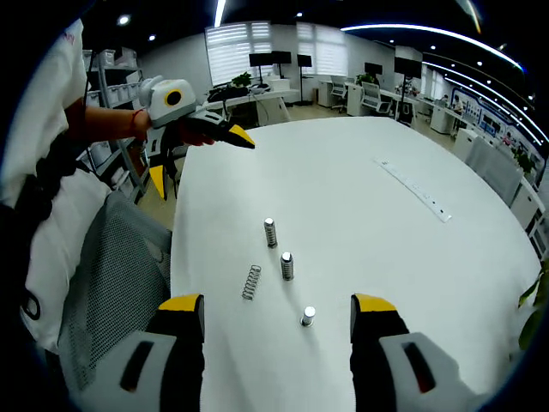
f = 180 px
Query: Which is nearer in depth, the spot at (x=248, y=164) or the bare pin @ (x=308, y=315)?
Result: The bare pin @ (x=308, y=315) is closest.
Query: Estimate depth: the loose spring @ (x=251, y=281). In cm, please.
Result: The camera is 25.5 cm from the loose spring @ (x=251, y=281).
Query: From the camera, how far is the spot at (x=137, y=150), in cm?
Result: Maybe 183.2 cm.
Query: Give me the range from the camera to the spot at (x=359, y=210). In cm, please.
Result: Its depth is about 34.2 cm.
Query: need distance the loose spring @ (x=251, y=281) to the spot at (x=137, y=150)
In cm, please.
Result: Best guess: 264.8 cm.
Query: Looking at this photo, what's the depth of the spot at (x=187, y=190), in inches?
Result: Approximately 17.5 in.
